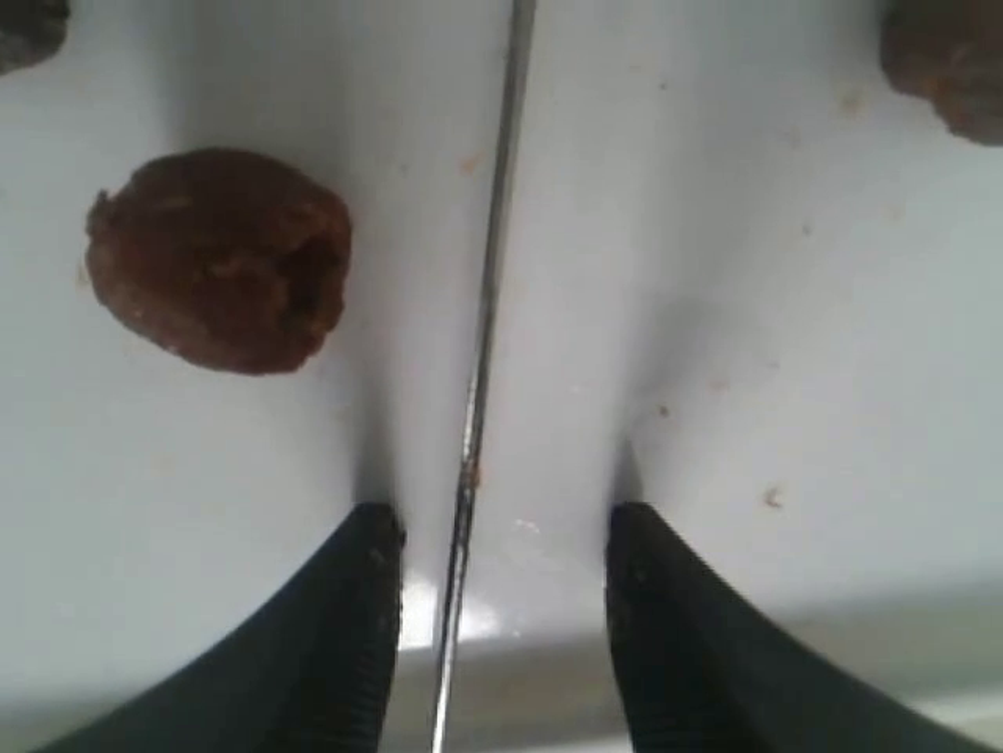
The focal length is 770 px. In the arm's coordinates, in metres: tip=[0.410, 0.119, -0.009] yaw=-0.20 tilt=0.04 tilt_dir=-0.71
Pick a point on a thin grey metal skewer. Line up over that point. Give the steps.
Thin grey metal skewer: at (467, 458)
Spot straight below the gripper: (508, 560)
Offset right in the picture ≈ -0.007 m
Offset up in the picture ≈ 0.018 m
Picture right, in the arm's axes = (cos(yaw), sin(yaw)) = (cos(-0.20), sin(-0.20)) = (0.980, -0.199)
Picture up, in the arm's axes = (-sin(yaw), cos(yaw)) = (0.199, 0.980)
Move = offset right × picture right + offset up × picture up = -0.007 × (0.980, -0.199) + 0.018 × (0.199, 0.980) = (-0.003, 0.019) m
New position = tip + move = (0.410, 0.119) + (-0.003, 0.019) = (0.407, 0.138) m
Length of the move = √((-0.003)² + 0.019²) = 0.019 m
Lined up before moving (within 0.02 m)? 0.019 < 0.02, so yes
